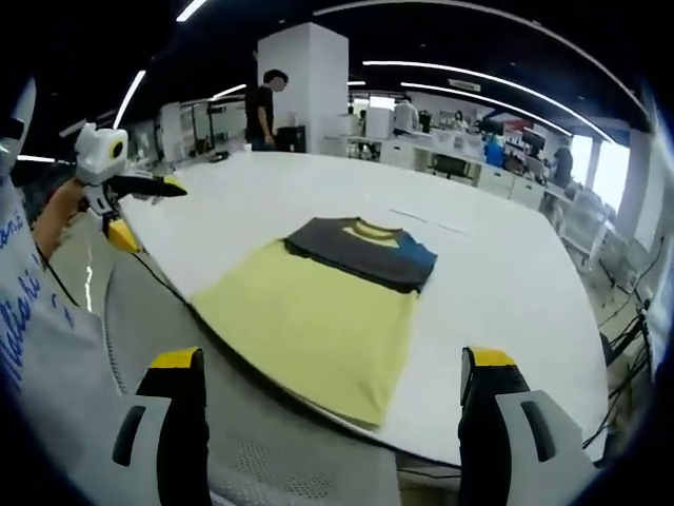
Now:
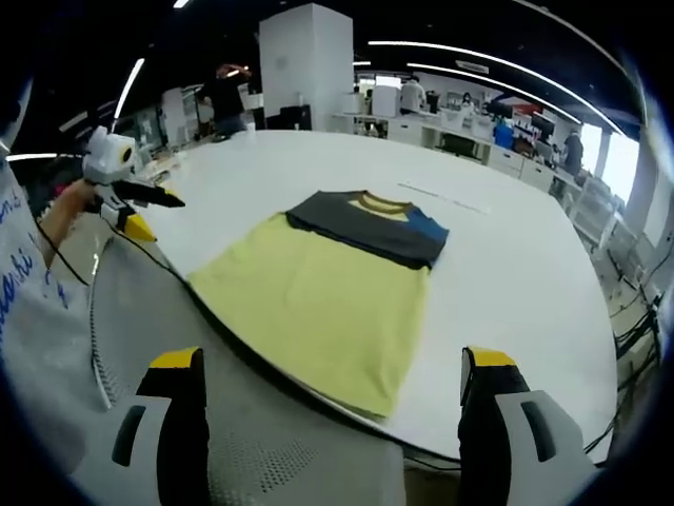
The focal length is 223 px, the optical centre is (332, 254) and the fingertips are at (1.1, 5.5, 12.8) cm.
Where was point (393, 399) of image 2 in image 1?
[384, 410]
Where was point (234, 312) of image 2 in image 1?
[234, 330]
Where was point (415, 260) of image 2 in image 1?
[404, 285]
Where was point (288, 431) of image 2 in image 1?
[284, 438]
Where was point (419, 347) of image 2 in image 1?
[408, 364]
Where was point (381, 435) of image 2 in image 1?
[374, 443]
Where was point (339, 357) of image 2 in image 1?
[333, 373]
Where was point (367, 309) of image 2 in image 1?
[359, 330]
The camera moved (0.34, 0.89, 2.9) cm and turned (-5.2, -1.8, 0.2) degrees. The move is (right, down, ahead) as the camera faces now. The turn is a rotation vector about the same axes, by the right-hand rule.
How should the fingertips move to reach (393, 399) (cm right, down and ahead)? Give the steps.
In image 1: (384, 410)
Lens distortion: too large to triangulate
Depth ≈ 19.6 cm
Right of the camera ≈ 6.4 cm
Down from the camera ≈ 15.6 cm
Offset = (right, down, depth) - fingertips = (6.4, 15.6, 19.6) - (1.1, 5.5, 12.8) = (5.3, 10.1, 6.8) cm
If I closed now, would that point be between the fingertips? no
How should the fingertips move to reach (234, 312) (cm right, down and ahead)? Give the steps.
In image 1: (234, 330)
Lens distortion: too large to triangulate
Depth ≈ 29.1 cm
Right of the camera ≈ -14.2 cm
Down from the camera ≈ 8.4 cm
Offset = (right, down, depth) - fingertips = (-14.2, 8.4, 29.1) - (1.1, 5.5, 12.8) = (-15.3, 2.9, 16.3) cm
If I closed now, would that point be between the fingertips? no
